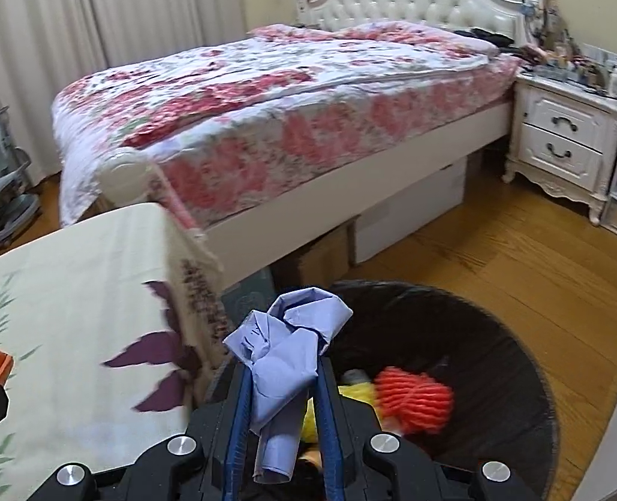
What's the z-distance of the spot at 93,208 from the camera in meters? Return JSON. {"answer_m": 0.581}
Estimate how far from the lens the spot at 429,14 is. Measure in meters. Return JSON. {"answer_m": 1.790}
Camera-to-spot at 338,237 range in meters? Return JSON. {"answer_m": 1.082}
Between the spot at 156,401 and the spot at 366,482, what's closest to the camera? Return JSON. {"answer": "spot at 366,482"}
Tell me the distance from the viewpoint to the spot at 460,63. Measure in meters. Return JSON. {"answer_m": 1.118}
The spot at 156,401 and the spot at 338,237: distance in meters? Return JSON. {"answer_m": 0.921}
